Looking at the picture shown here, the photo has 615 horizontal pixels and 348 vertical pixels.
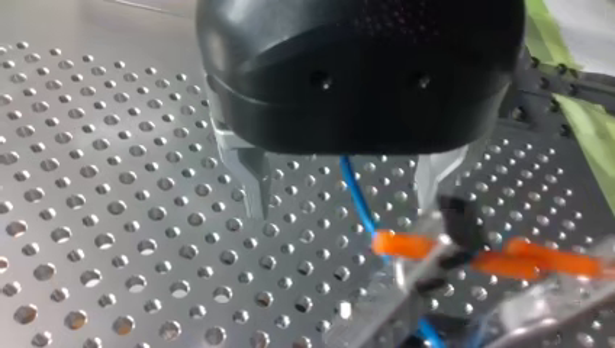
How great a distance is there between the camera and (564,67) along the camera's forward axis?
1.378 feet

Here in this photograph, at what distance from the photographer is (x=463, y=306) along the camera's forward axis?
0.241m

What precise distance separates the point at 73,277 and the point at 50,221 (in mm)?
34

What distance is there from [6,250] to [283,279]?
5.10 inches

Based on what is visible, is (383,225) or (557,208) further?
(557,208)

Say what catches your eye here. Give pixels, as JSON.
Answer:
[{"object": "blue cable", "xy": [356, 199]}]

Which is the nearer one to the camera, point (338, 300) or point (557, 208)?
point (338, 300)

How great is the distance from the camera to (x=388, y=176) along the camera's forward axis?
286 mm

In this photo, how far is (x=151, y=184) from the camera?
24.2cm

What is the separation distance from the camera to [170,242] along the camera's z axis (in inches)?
8.83

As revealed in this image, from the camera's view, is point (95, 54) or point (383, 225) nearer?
point (383, 225)

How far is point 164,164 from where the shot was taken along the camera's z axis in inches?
9.92

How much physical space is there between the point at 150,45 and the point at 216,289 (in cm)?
19.0

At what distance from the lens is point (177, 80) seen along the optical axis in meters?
0.296

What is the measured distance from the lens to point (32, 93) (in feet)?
0.868

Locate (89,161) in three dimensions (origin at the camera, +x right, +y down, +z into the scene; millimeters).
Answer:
(-122, -14, 242)

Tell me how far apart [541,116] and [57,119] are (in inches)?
14.05

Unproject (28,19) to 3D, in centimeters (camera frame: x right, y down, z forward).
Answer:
(-19.3, -11.4, 29.8)
